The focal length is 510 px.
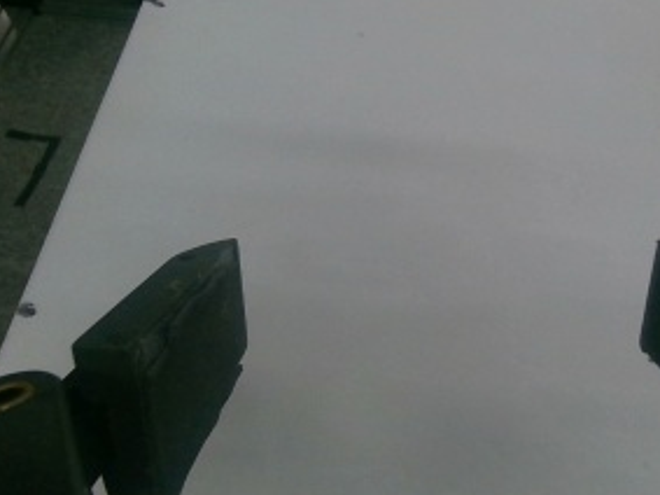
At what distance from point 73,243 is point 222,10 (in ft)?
0.350

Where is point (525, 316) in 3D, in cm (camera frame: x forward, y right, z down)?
(13.7, 5.6, 1.9)

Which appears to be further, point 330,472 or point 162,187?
point 162,187

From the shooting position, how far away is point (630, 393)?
0.412ft

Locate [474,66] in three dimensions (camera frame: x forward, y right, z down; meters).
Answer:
(0.187, 0.055, -0.068)

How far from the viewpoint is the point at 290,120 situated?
174 millimetres

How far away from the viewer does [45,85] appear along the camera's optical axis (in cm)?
108.8

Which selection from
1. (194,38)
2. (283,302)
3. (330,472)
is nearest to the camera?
(330,472)

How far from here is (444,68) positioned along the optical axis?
18.6 cm

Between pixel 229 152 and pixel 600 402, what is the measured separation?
0.431ft

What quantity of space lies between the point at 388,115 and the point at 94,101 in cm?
104.1

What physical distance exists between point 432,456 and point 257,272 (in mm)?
68

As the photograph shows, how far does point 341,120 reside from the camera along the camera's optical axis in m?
0.174

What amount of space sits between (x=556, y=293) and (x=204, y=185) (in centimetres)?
11.0

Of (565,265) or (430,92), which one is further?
(430,92)

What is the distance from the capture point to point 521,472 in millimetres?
117

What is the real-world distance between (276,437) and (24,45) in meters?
1.277

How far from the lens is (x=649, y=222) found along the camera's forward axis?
153 millimetres

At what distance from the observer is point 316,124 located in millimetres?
173

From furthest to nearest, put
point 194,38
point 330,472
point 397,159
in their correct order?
point 194,38 > point 397,159 > point 330,472

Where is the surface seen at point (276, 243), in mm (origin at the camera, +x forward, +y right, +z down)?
(150, -15, -1)

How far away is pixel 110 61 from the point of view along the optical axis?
3.691 ft

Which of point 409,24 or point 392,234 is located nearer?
point 392,234
